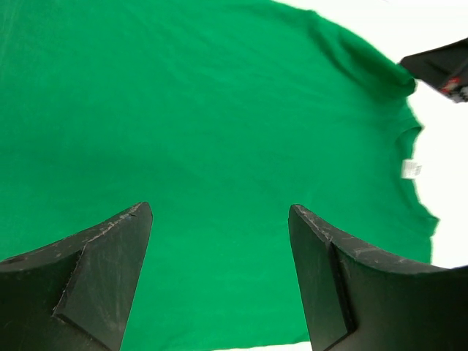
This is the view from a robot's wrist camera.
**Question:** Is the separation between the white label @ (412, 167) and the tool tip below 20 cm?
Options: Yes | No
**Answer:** No

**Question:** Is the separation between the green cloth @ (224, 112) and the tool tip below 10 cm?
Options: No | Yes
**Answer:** No

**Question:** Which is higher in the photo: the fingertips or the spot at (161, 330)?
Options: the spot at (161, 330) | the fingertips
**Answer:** the fingertips

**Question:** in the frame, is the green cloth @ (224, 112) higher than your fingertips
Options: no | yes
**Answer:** yes

